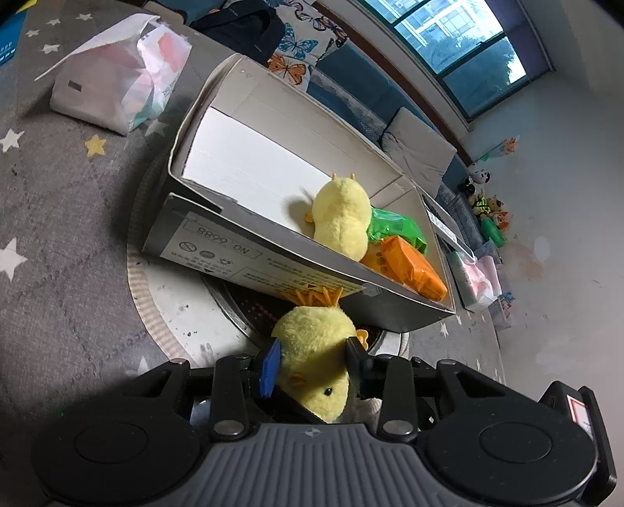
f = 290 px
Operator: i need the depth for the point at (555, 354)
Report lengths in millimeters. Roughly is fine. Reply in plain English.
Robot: 1404 mm from the camera.
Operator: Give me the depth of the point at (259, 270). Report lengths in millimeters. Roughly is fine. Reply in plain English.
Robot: Close to 163 mm.
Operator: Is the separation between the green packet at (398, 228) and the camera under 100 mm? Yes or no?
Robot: No
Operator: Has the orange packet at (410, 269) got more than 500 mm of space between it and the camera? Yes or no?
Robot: No
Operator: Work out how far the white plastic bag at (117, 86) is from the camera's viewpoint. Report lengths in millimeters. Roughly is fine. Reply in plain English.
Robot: About 130 mm from the camera.
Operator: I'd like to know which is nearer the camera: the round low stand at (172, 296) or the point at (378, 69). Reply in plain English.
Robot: The round low stand at (172, 296), it seems.
